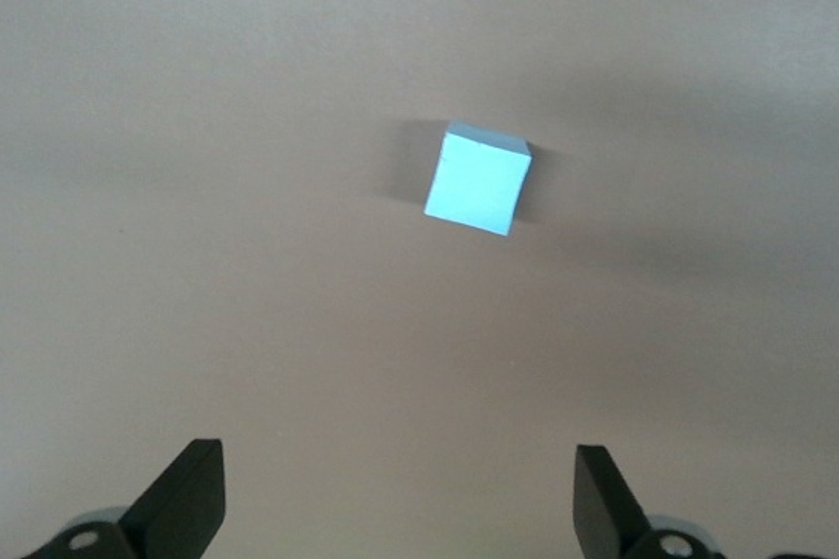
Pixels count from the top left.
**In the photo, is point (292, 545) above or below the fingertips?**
below

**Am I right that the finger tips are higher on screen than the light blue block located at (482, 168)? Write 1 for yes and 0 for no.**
0

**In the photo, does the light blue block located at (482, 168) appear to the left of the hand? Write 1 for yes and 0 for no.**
0

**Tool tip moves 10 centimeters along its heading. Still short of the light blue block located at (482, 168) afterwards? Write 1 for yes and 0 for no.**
1

